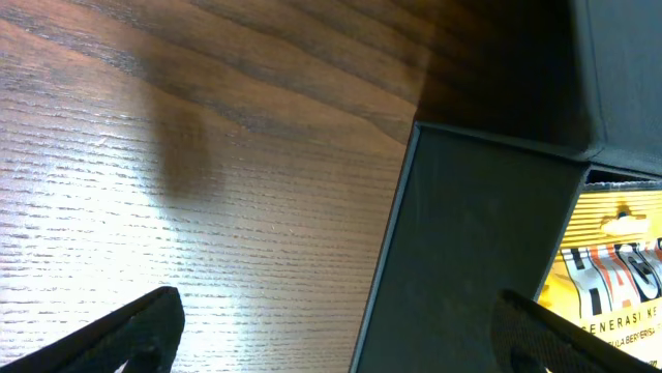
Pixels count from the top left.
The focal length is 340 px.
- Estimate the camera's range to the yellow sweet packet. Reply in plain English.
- Depth: 127 mm.
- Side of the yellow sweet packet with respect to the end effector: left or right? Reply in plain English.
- Going by the photo, right.
